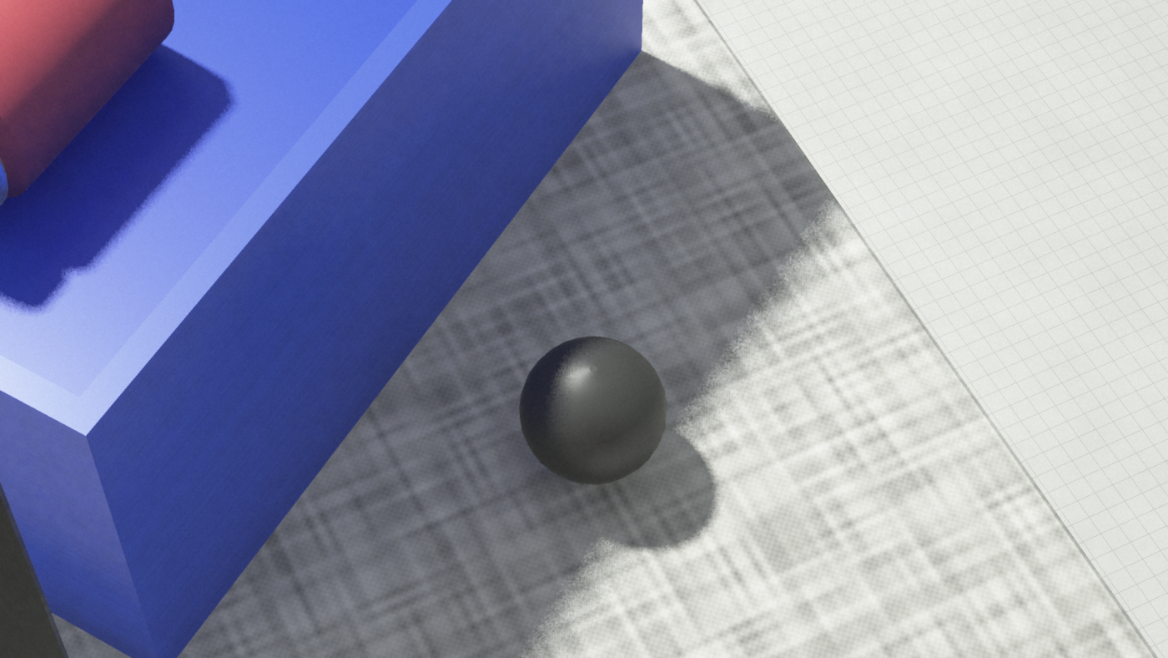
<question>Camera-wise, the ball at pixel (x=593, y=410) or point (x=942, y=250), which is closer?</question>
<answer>The ball at pixel (x=593, y=410)</answer>
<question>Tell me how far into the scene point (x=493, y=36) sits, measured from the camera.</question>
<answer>64.8 cm</answer>
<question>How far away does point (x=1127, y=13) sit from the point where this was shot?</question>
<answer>159.6 cm</answer>
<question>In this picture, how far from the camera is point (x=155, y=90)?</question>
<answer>74.9 cm</answer>
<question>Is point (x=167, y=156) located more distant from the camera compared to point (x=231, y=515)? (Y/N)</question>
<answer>Y</answer>
